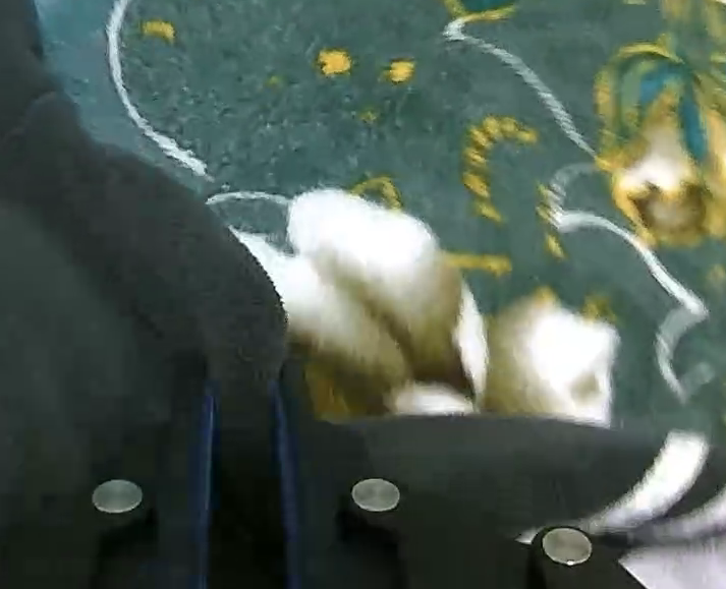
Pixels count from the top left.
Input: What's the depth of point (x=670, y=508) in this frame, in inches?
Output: Looks like 5.1 in.
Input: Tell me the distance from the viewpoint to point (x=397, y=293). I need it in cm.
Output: About 16.5 cm.
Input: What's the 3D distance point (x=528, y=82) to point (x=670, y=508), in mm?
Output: About 125 mm.
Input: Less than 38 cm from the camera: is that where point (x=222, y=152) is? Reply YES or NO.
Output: YES
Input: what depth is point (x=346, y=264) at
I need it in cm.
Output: Around 16.5 cm.
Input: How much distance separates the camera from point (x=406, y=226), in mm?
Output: Somewhere near 168 mm.
